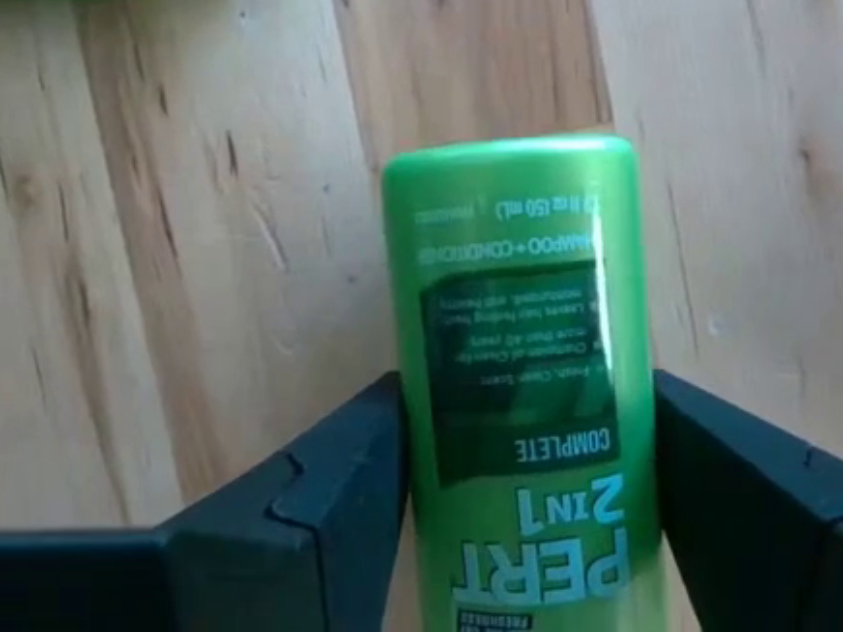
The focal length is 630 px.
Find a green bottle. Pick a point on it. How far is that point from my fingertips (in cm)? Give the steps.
Where the fingertips would meet: at (535, 389), depth ~ 10.9 cm
Green bottle: at (519, 401), depth ~ 8.3 cm
Ahead = object depth - fingertip depth = 8.3 - 10.9 = -2.6 cm
Right of the fingertips ~ -0.5 cm
Down from the fingertips ~ -0.3 cm
Distance = sqrt(ahead**2 + right**2 + down**2) = sqrt((-2.6)**2 + (-0.5)**2 + (-0.3)**2) = 2.7 cm
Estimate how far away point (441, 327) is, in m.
0.084
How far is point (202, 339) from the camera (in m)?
0.108
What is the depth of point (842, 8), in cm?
10.8
